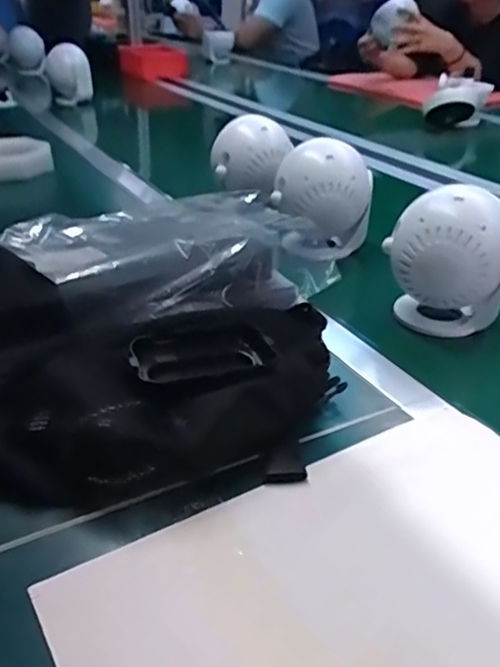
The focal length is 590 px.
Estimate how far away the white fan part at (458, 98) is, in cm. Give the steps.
Opposite edges: (424, 103), (486, 103)
Actual size ≈ 14.0 cm
Apparent size = 486 - 424 = 62 px
Depth = focal length × actual size / apparent size = 590 × 14.0 / 62 = 133.2 cm
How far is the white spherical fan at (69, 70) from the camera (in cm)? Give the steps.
Opposite edges: (69, 43), (69, 106)
Actual size ≈ 16.2 cm
Apparent size = 106 - 43 = 63 px
Depth = focal length × actual size / apparent size = 590 × 16.2 / 63 = 151.7 cm
